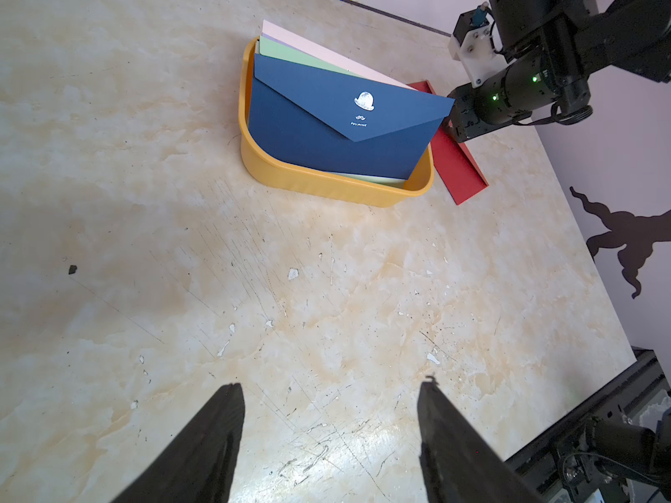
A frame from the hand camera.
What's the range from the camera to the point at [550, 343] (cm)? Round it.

around 48 cm

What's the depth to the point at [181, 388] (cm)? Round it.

around 24 cm

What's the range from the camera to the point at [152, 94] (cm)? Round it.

around 29 cm

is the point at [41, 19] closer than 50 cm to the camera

yes

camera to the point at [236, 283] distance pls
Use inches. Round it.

around 11 in

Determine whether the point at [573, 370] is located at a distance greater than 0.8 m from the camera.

no

